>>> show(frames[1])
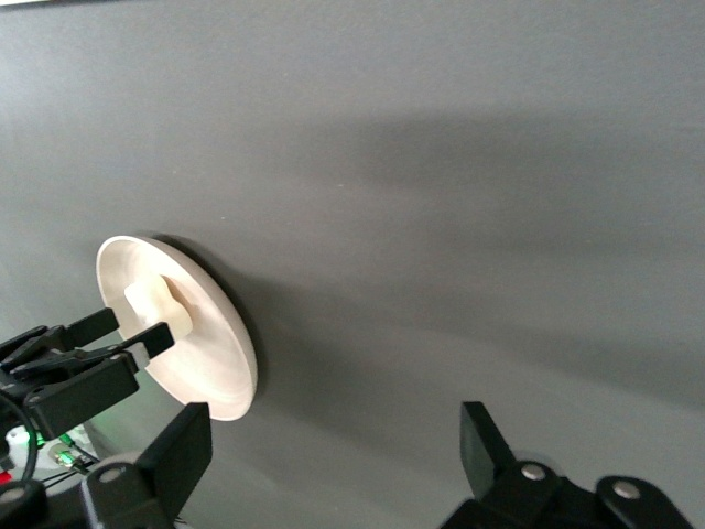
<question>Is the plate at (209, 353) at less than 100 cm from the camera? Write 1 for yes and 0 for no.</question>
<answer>1</answer>
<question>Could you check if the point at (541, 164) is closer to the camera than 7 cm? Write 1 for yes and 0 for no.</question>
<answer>0</answer>
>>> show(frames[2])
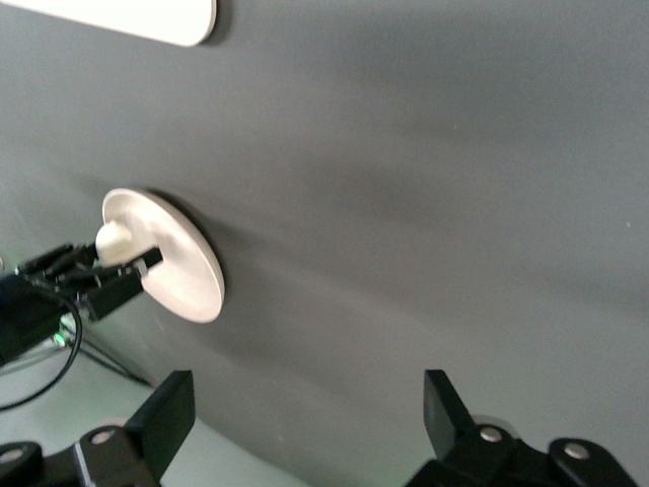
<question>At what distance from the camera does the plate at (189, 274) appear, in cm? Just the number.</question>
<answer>51.7</answer>
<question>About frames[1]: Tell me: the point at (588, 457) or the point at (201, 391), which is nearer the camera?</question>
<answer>point at (588, 457)</answer>
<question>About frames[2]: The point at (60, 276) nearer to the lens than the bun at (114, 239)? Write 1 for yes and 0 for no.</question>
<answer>1</answer>
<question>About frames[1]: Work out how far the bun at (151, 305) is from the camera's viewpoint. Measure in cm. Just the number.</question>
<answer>37.3</answer>
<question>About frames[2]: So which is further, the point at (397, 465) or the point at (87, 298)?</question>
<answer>point at (397, 465)</answer>
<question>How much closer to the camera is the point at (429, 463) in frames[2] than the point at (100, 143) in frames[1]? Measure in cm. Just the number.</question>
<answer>25.8</answer>
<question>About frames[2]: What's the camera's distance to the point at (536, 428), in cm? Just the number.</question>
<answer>35.8</answer>
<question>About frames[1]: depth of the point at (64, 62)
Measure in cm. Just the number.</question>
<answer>32.2</answer>
